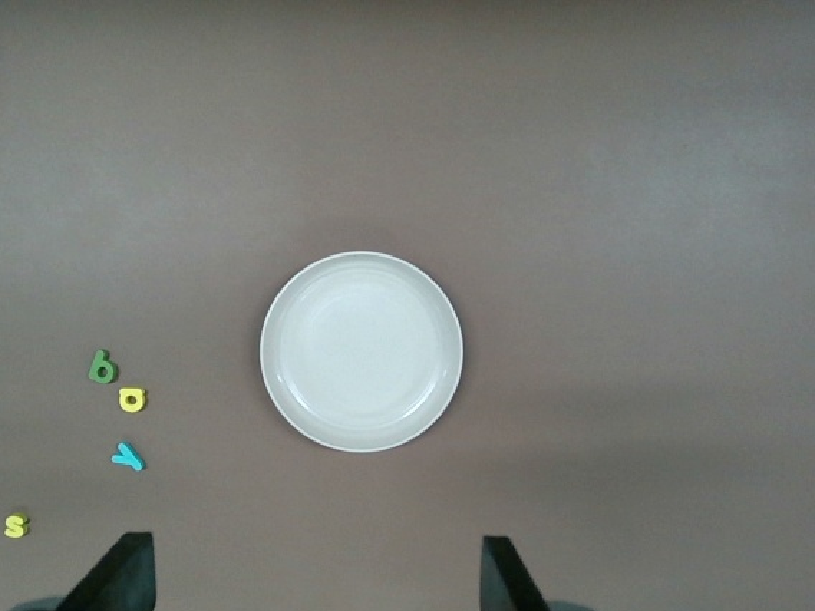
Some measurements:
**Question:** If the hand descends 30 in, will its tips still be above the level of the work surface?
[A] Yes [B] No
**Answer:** B

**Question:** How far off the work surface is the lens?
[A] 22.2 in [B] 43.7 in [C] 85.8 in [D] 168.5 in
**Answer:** A

